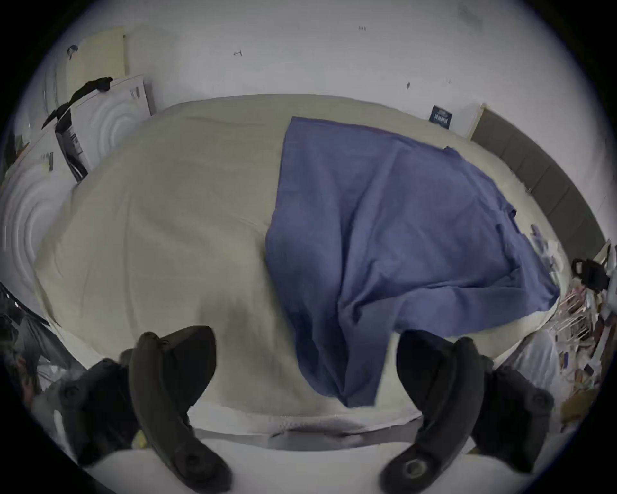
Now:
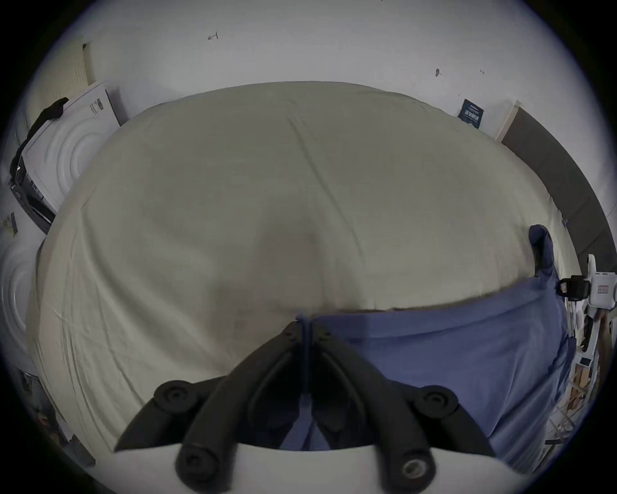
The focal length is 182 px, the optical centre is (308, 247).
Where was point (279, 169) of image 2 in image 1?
[292, 124]
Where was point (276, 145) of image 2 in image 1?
[290, 118]
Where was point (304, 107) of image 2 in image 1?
[304, 106]
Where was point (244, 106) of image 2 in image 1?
[265, 103]
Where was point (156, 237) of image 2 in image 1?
[230, 139]
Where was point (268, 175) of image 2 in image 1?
[287, 125]
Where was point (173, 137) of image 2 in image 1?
[221, 114]
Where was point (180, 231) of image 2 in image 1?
[245, 137]
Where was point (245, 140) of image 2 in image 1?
[273, 116]
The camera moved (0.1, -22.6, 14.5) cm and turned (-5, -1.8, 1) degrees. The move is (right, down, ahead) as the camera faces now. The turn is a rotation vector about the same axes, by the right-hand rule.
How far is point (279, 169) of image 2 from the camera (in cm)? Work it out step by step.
Match in image 1: (292, 124)
Lens distortion: too large to triangulate
Depth by eye ≈ 18.4 cm
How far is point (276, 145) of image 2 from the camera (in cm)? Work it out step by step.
Match in image 1: (290, 118)
Lens distortion: too large to triangulate
Depth by eye ≈ 21.1 cm
